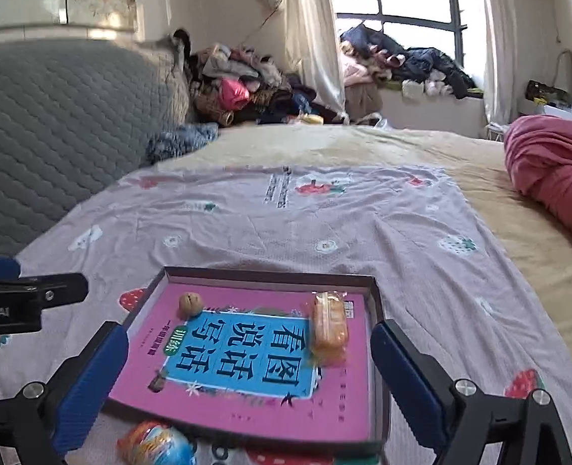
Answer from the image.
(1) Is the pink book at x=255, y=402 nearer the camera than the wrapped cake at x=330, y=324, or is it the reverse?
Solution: the pink book
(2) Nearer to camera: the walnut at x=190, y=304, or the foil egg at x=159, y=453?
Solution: the foil egg
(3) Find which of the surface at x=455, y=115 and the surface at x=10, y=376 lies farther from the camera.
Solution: the surface at x=455, y=115
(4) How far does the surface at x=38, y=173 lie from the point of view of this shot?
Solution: 62.8 cm
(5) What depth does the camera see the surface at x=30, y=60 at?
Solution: 57.0 cm
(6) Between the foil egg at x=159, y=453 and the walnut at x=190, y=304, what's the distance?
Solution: 20.5 cm
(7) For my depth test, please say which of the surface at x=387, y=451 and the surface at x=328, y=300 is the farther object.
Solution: the surface at x=328, y=300
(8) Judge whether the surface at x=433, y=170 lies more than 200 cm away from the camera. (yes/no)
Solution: no
